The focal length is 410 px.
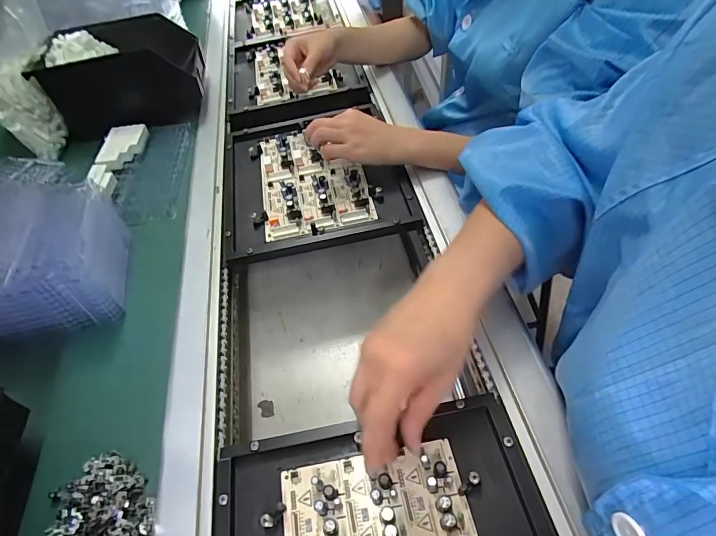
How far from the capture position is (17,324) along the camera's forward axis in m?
0.388

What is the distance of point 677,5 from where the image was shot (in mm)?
397

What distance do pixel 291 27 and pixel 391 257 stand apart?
57.5 cm

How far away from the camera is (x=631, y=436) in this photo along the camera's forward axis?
8.43 inches

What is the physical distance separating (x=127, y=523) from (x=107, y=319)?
204mm

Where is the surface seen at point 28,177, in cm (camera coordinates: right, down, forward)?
(-47.2, -13.0, 58.0)

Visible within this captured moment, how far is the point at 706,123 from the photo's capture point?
229mm

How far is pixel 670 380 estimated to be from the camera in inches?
8.17

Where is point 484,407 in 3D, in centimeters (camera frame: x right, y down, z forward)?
(10.3, 11.4, 33.8)

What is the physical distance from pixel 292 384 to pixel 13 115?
556mm

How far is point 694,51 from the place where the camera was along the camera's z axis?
237 millimetres

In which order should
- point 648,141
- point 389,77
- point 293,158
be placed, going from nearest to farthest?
point 648,141 < point 293,158 < point 389,77

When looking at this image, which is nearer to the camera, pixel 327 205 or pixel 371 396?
pixel 371 396

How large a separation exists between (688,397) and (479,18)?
0.543 m

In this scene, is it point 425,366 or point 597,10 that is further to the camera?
point 597,10

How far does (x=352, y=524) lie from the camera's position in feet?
0.983

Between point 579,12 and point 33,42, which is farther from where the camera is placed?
point 33,42

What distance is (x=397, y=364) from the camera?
272 mm

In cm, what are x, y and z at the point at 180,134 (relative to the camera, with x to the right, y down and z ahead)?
(-26.9, -20.2, 62.4)

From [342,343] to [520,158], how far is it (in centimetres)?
29.5

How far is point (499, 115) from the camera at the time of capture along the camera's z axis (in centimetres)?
65.3

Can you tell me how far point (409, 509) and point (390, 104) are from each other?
64.9 centimetres

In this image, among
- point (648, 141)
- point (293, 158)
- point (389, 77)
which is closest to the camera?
point (648, 141)
